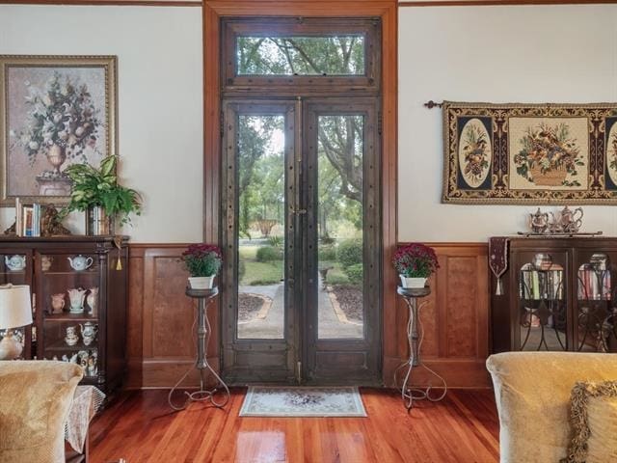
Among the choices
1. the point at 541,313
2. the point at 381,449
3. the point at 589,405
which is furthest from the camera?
the point at 541,313

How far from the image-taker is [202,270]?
9.60 feet

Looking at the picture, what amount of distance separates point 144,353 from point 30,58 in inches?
105

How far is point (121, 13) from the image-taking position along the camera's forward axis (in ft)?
10.8

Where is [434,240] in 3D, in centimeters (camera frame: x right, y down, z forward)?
(107, 8, 332)

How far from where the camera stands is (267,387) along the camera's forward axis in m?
3.26

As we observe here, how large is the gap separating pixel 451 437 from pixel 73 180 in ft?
11.3

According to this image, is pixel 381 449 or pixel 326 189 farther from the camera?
pixel 326 189

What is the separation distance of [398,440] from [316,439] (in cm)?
52

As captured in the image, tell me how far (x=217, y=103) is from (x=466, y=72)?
2.14 meters

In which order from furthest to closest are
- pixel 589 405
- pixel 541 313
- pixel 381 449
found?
pixel 541 313, pixel 381 449, pixel 589 405

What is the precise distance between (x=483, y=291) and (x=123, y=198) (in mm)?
3064

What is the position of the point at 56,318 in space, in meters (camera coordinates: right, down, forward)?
(-1.92, 0.67, 2.97)

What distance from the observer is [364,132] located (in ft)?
11.1

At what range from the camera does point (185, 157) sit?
3.31 metres

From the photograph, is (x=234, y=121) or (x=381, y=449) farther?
(x=234, y=121)

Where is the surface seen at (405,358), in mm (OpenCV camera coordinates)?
(819, 1071, 3289)

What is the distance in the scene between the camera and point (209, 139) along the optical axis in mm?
3287

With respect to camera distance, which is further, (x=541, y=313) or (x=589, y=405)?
(x=541, y=313)

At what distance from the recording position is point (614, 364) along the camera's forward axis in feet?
5.09

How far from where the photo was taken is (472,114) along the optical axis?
3307 millimetres

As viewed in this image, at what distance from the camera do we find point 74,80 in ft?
10.8

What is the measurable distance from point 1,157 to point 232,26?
2248mm
